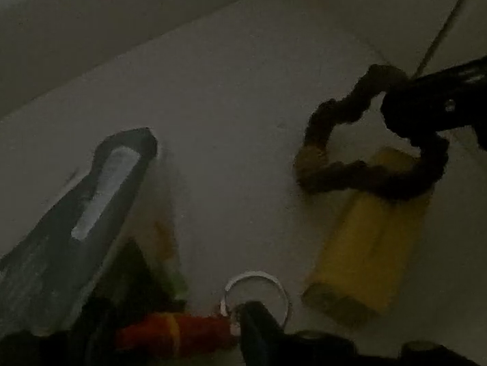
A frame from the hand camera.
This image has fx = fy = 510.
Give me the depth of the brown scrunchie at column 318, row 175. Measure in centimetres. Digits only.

19.8

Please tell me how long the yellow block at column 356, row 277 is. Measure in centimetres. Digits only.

4.9

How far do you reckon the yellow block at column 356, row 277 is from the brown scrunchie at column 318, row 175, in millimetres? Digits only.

48

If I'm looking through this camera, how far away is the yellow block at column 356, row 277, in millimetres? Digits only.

167

